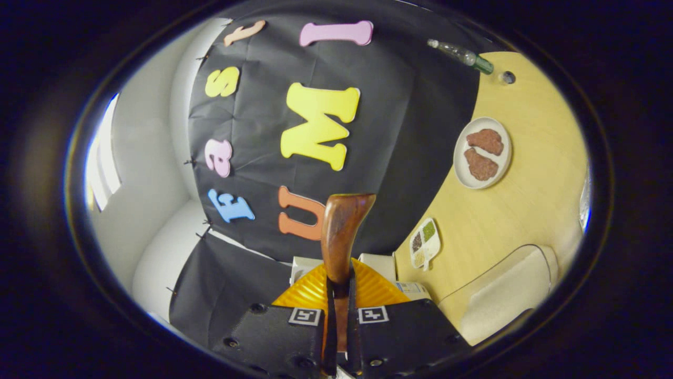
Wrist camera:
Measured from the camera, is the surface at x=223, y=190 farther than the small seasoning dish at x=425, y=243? yes
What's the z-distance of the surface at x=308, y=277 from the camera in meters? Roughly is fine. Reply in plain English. Along the camera's viewing axis, the surface at x=308, y=277 is 0.11 m out.
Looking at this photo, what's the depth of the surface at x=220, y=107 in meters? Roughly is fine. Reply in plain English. The surface at x=220, y=107 sits 0.60 m from the camera.
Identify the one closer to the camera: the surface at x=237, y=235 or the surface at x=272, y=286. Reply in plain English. Of the surface at x=237, y=235 and the surface at x=272, y=286, nearest the camera position is the surface at x=272, y=286.
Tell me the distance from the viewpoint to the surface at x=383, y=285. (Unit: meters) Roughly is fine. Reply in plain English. The surface at x=383, y=285 has a depth from the camera of 0.09 m.
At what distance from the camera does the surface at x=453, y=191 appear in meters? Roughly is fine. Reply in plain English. The distance from the camera to the surface at x=453, y=191 is 0.43 m.
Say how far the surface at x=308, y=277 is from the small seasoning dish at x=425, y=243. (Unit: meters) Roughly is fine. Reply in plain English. In the real scene, the surface at x=308, y=277 and the small seasoning dish at x=425, y=243 are separated by 0.53 m, point to point.
